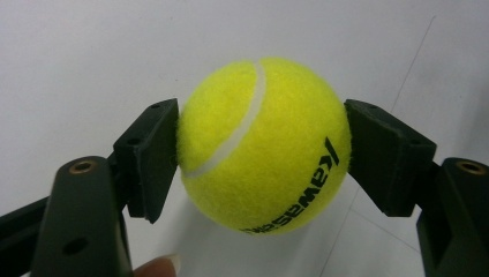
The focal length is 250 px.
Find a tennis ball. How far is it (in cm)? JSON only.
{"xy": [263, 136], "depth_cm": 7.8}
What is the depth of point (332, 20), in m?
0.20
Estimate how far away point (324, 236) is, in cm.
14.5
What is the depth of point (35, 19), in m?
0.17
